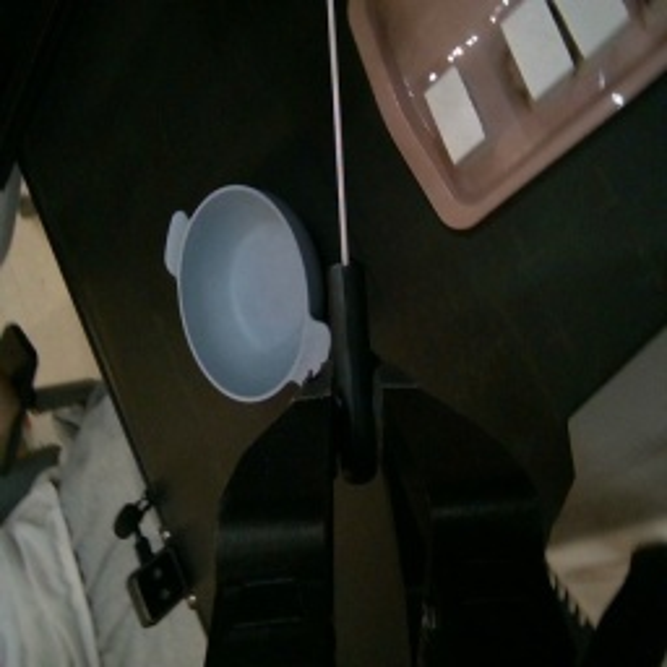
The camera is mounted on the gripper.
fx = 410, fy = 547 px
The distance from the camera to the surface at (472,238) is 0.268 m.
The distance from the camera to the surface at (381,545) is 0.327 m.
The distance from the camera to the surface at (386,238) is 0.294 m.
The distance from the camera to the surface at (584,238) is 0.241 m.
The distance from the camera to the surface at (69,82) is 0.436 m.
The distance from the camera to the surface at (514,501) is 0.073 m.
